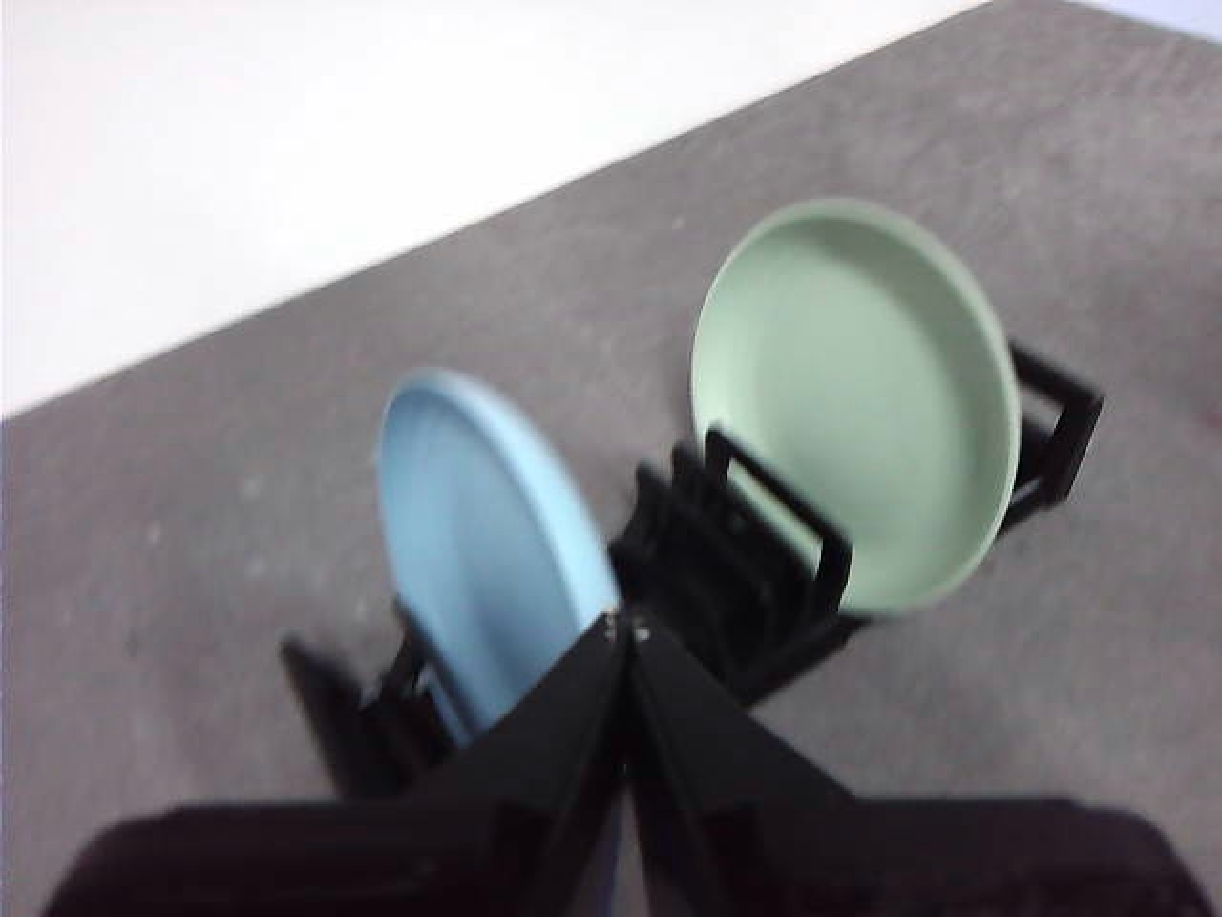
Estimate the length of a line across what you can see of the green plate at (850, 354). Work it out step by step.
Real span ~ 19.1 cm
Edge pixels: (740, 243), (992, 537)
Span in pixels = sqrt((992 - 740)**2 + (537 - 243)**2) = 387 px
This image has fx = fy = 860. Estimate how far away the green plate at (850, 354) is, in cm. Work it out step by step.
Depth = focal length * real span / span in pixels = 860 * 19.1 / 387 = 42.4 cm
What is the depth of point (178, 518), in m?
0.57
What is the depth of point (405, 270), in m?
0.75
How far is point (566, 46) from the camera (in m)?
0.75
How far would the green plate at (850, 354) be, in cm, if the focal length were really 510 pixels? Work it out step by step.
Depth = focal length * real span / span in pixels = 510 * 19.1 / 387 = 25.2 cm
